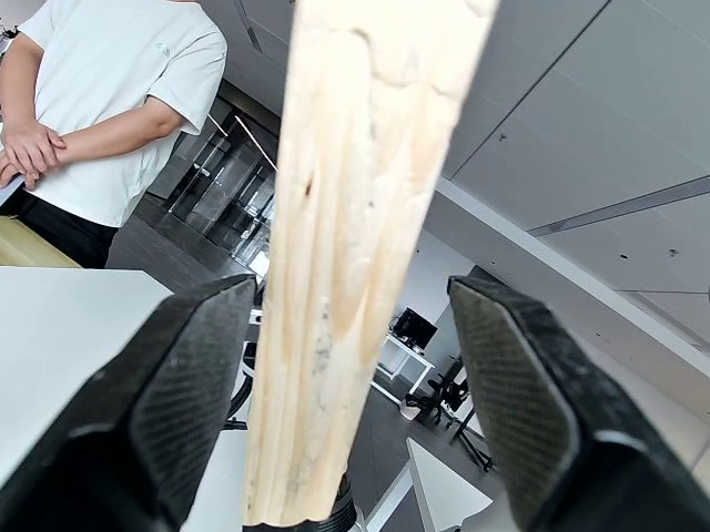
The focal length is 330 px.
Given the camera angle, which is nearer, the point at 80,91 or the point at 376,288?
the point at 376,288

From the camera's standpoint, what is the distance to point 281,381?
98mm

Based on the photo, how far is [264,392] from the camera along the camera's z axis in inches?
3.95

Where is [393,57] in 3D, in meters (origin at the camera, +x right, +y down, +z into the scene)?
(0.008, -0.045, 0.069)

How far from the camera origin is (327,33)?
69 mm

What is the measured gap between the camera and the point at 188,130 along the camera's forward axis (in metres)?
0.997

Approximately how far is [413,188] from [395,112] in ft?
0.056

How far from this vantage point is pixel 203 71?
0.961 meters

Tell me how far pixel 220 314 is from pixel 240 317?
0.016 m

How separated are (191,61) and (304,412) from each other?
1141 mm

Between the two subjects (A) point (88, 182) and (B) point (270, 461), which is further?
(A) point (88, 182)

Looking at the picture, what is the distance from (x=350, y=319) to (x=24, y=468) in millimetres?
65

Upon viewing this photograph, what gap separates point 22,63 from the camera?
33.38 inches

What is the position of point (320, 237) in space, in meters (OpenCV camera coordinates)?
(-0.008, -0.009, 0.083)

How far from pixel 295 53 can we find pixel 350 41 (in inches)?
0.47

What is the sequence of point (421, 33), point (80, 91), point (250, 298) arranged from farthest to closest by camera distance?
1. point (80, 91)
2. point (250, 298)
3. point (421, 33)

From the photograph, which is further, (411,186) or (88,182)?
(88,182)

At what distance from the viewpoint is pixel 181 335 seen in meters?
0.062

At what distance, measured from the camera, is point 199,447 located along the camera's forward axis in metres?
0.070

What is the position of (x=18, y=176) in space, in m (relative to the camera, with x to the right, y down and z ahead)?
(-0.837, -0.246, 0.829)

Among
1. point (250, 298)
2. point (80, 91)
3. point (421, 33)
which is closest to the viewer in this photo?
point (421, 33)

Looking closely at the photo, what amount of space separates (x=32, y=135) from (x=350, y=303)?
1.101m

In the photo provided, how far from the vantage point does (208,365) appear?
0.072 metres
